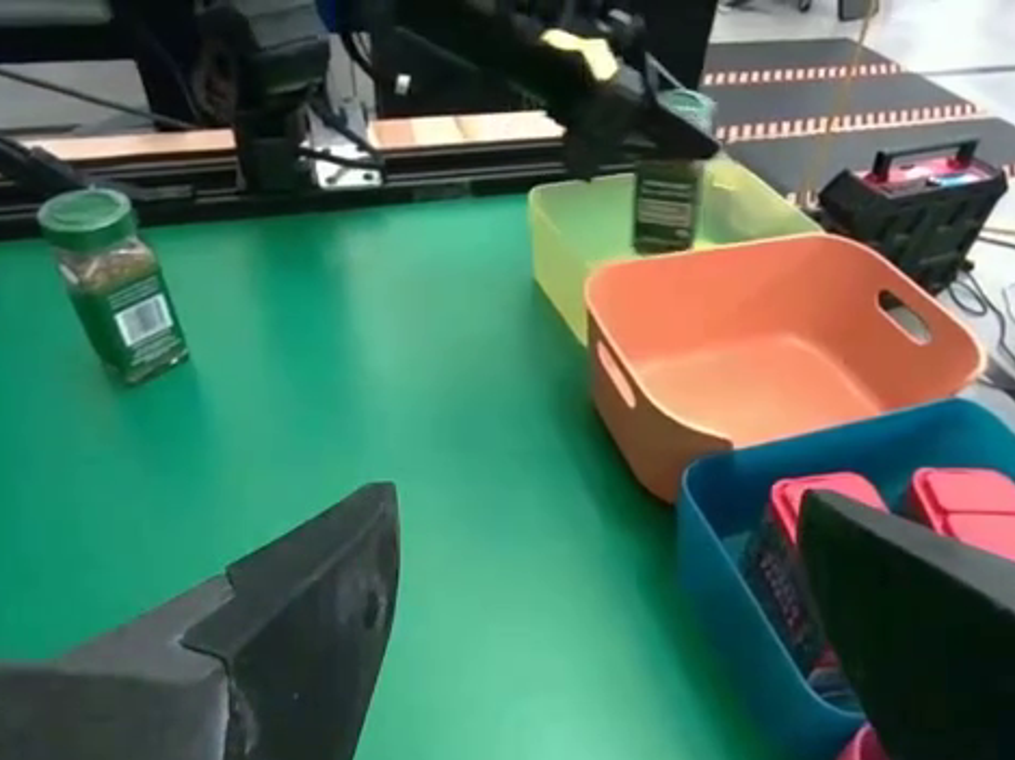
> If the robot turned its wrist camera as little as possible so that the green jar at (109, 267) just slipped out of view, would it turn right or left?
right
> Should a rope on the blue bin at (946, 434) be pulled leftwards to centre it in the frame?
yes
> In a left-to-right mirrored copy of this picture, which half holds the green jar: left or right?
right
